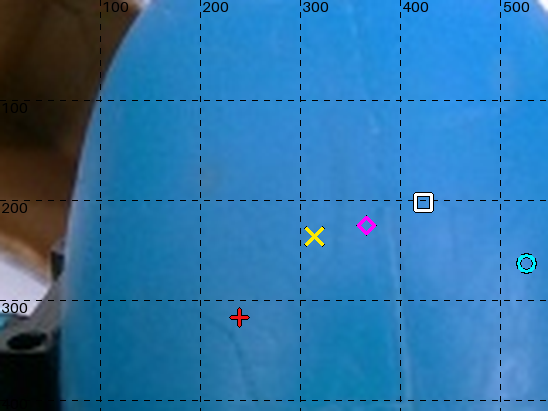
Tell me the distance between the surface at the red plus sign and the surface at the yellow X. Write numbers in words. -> one centimetre
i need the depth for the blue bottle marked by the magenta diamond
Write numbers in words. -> seven centimetres
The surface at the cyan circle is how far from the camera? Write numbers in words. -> seven centimetres
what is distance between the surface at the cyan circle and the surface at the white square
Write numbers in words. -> one centimetre
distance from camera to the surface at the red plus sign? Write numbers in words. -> seven centimetres
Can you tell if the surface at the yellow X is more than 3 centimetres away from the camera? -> yep
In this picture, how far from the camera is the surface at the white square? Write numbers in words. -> seven centimetres
